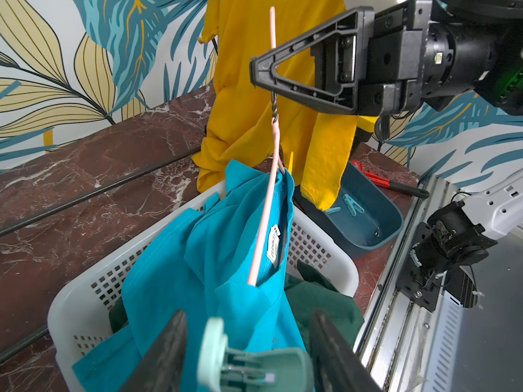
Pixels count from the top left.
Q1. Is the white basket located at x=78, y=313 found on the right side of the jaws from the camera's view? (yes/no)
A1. No

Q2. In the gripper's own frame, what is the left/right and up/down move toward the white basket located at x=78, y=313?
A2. 21 cm to the left, 19 cm down

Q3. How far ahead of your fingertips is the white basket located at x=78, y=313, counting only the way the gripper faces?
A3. Approx. 14 cm

